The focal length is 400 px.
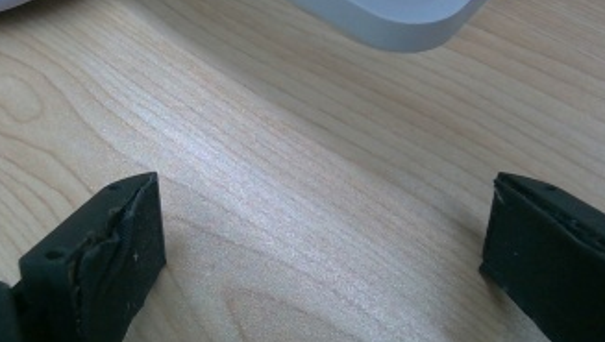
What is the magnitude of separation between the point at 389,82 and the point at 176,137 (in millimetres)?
68

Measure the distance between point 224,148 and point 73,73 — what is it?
5.9 centimetres

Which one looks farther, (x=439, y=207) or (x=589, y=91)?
(x=589, y=91)

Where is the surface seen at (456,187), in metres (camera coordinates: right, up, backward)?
(0.042, -0.005, -0.110)

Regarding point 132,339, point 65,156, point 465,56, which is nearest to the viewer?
point 132,339

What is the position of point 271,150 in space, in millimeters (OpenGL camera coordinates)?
(-9, 6, -114)

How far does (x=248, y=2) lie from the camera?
0.472 feet

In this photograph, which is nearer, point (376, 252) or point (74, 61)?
point (376, 252)

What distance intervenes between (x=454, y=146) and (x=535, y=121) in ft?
0.092

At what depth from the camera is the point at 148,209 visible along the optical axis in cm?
8.0

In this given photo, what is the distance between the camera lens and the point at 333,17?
0.138m

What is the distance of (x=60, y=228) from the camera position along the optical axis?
65 millimetres

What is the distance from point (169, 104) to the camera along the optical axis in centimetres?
12.1

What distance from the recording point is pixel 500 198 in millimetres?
83

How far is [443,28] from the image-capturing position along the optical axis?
13.0 centimetres

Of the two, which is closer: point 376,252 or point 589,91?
point 376,252

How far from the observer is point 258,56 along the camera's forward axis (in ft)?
0.432

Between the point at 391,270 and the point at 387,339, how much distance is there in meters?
0.016

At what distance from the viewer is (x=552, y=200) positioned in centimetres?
7.5

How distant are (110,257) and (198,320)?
34mm

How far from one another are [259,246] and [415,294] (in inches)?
1.54

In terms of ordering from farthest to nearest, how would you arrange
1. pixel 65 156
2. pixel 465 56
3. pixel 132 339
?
pixel 465 56 → pixel 65 156 → pixel 132 339

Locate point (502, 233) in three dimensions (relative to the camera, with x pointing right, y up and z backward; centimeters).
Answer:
(4.1, -1.3, -8.3)
